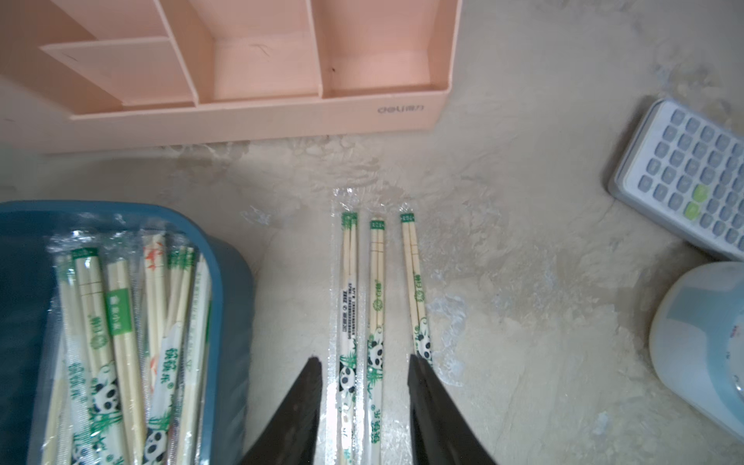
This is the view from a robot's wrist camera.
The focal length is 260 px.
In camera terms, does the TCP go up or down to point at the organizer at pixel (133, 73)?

up

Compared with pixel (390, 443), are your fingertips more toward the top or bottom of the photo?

Top

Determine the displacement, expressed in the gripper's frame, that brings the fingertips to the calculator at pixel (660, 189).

Right by 21.1 cm / up by 2.8 cm / forward by 12.0 cm

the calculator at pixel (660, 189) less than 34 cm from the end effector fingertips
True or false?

True

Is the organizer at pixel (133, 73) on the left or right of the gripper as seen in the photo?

left

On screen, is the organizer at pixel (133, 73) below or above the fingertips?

Above

